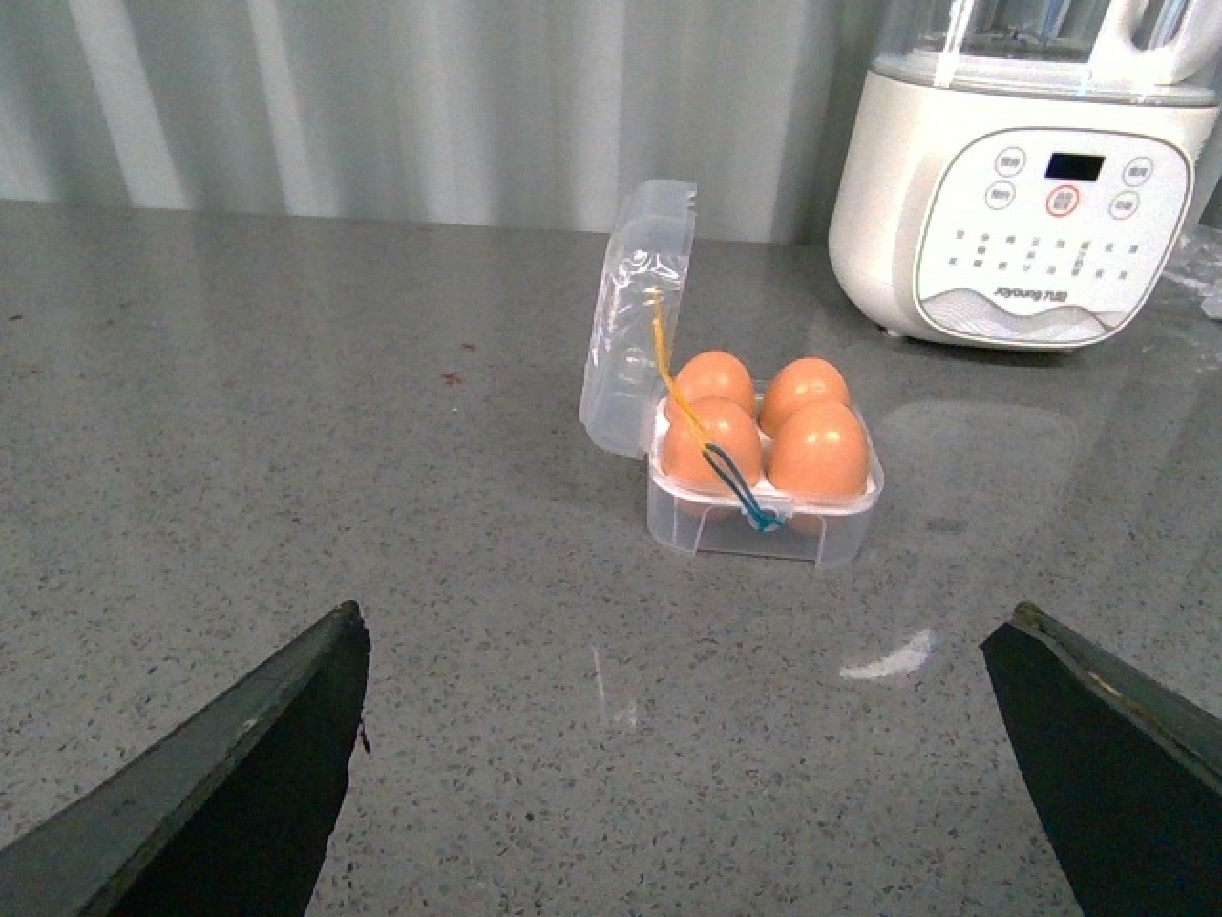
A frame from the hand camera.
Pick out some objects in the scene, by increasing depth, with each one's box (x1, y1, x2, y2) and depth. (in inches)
1. clear plastic egg carton: [579, 180, 884, 567], 10.8 in
2. brown egg: [768, 401, 869, 499], 12.2 in
3. brown egg: [661, 397, 762, 495], 12.4 in
4. brown egg: [666, 350, 754, 424], 13.6 in
5. brown egg: [760, 357, 852, 437], 13.7 in
6. white blender: [829, 0, 1222, 350], 17.5 in
7. clear plastic bag: [1163, 224, 1222, 321], 25.5 in

